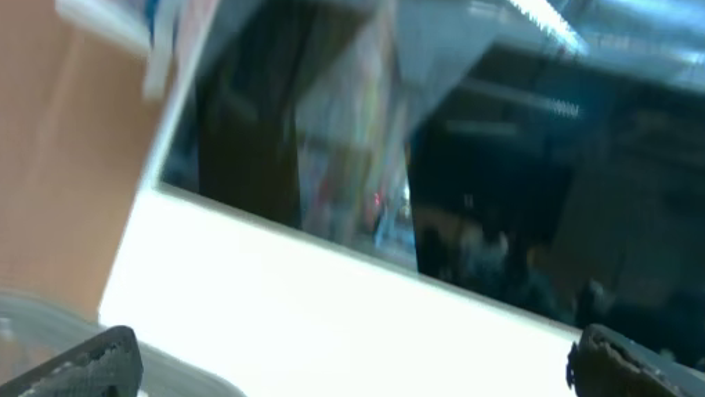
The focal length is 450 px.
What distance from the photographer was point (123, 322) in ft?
2.562

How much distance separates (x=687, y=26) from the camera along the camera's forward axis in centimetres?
71.3

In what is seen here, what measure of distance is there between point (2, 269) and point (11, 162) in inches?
5.60

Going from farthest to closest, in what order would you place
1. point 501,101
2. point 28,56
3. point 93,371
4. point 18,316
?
point 501,101 → point 28,56 → point 18,316 → point 93,371

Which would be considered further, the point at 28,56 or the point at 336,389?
the point at 336,389

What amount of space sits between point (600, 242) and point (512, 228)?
0.138m

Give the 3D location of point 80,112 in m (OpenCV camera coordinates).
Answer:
(-0.372, -0.117, 0.608)

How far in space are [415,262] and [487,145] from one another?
0.225m

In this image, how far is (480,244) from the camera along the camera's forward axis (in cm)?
73.1

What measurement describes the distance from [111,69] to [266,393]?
0.550 metres

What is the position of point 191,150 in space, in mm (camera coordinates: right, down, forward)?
(-292, -88, 812)

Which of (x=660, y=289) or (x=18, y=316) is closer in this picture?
(x=18, y=316)

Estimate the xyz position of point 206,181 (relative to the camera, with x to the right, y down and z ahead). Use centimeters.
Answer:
(-26.0, -3.0, 80.1)

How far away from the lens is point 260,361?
73.9 cm

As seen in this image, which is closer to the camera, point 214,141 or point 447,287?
point 447,287

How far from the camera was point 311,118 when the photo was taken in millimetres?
784

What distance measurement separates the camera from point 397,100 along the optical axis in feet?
2.506

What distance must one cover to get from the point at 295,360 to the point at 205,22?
23.99 inches

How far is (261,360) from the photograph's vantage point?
2.426 feet

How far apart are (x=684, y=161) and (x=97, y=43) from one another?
34.98 inches

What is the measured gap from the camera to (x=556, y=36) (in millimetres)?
737

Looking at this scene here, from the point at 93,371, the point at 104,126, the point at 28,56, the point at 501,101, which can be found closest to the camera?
the point at 93,371

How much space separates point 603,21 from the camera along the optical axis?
28.73 inches
